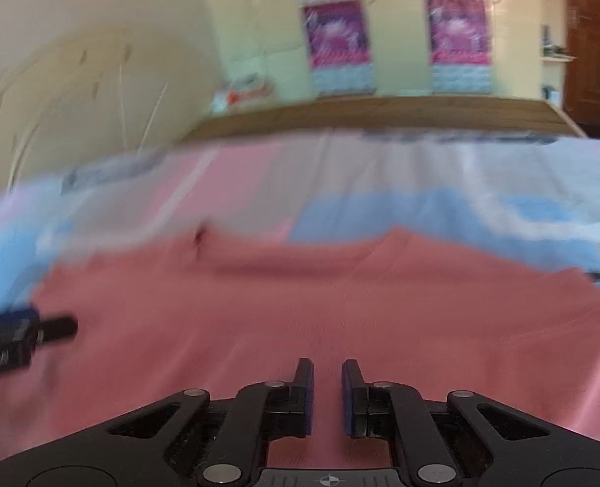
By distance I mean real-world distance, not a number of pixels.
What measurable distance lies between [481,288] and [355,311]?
0.274ft

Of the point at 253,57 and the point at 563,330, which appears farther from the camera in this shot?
the point at 253,57

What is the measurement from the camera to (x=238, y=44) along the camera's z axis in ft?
7.48

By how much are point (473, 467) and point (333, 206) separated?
284 millimetres

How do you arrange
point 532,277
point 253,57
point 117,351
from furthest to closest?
point 253,57 > point 117,351 > point 532,277

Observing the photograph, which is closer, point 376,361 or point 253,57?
point 376,361

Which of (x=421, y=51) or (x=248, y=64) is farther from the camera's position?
(x=248, y=64)

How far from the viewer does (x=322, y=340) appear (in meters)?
0.21

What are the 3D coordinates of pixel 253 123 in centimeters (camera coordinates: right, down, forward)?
(-24.8, -62.3, 182.3)

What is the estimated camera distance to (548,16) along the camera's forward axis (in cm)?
182.5

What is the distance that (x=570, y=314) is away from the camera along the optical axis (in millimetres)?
175

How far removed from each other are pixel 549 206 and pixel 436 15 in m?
2.21

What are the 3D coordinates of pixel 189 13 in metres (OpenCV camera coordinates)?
(-0.731, -1.489, 1.939)

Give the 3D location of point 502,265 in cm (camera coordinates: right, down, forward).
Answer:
(13.9, 1.3, 22.3)

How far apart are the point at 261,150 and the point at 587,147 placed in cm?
41.9

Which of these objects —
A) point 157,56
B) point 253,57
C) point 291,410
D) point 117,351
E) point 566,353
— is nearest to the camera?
point 291,410

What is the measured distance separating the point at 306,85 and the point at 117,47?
133.7cm

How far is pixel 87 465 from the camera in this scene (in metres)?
0.05

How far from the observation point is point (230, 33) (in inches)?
87.88

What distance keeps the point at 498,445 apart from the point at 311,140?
0.44m

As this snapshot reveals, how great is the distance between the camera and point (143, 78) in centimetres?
159.5

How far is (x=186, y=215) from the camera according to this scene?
1.257ft

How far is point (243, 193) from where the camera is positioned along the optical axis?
38.8cm
